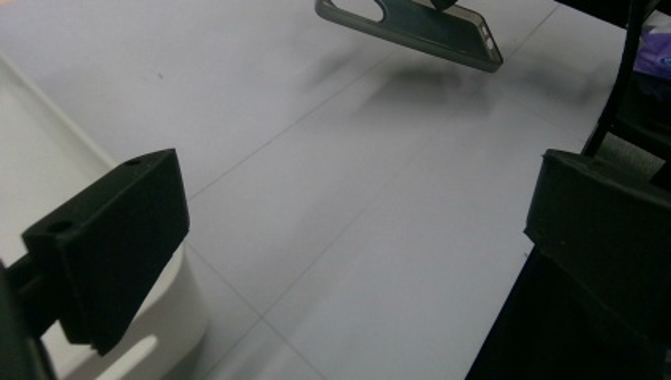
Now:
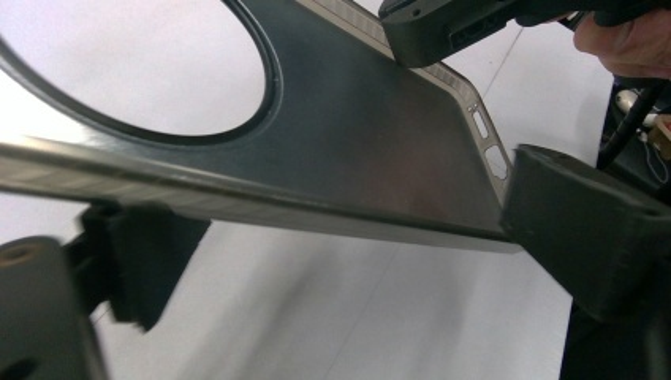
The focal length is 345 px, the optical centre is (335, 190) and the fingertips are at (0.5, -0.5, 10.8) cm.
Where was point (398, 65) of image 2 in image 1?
[437, 11]
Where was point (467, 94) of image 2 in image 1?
[478, 20]
